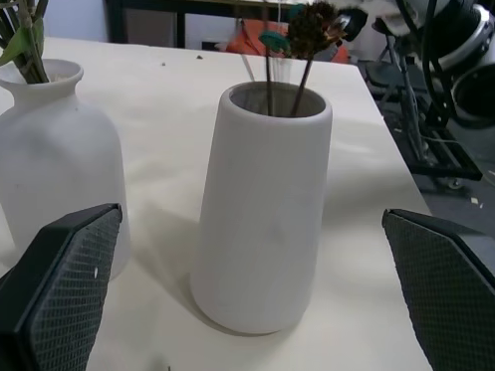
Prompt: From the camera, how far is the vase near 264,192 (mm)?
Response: The camera is 193 mm from the vase near 264,192.

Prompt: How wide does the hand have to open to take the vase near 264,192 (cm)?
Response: Probably around 6.5 cm.

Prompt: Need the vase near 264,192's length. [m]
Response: It comes to about 0.144 m.

